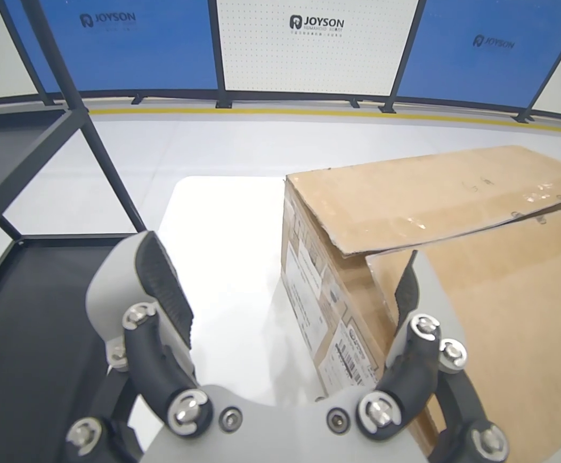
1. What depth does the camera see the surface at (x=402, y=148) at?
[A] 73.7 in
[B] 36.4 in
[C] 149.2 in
[A] 73.7 in
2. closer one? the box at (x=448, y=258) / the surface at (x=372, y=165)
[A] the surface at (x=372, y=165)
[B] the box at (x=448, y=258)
[B] the box at (x=448, y=258)
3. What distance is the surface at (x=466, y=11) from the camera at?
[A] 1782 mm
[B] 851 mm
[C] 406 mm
[A] 1782 mm
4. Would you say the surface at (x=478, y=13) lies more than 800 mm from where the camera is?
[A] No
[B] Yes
[B] Yes
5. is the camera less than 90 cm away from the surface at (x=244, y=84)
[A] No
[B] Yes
[A] No
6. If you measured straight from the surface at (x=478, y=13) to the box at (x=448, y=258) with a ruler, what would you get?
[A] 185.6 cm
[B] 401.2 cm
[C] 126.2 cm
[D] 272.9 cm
[D] 272.9 cm
